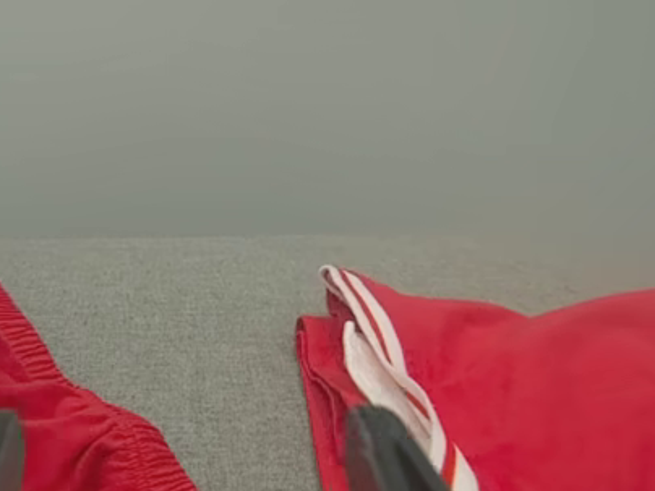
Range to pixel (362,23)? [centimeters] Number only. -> 63.4
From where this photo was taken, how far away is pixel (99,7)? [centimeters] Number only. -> 59.9
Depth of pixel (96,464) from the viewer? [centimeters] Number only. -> 20.8
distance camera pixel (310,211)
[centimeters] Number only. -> 69.7
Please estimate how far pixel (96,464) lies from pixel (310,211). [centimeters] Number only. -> 49.9
